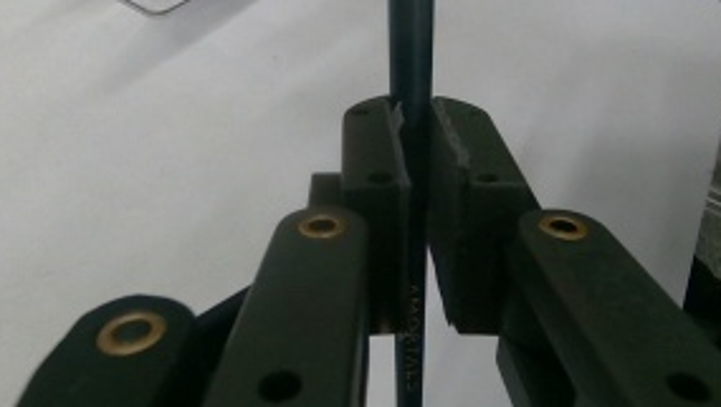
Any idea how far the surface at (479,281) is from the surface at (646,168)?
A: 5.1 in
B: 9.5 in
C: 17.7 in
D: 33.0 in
B: 9.5 in
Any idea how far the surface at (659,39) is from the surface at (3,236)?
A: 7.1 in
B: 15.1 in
B: 15.1 in
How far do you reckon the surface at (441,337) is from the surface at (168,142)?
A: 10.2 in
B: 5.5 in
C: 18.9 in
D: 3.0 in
B: 5.5 in
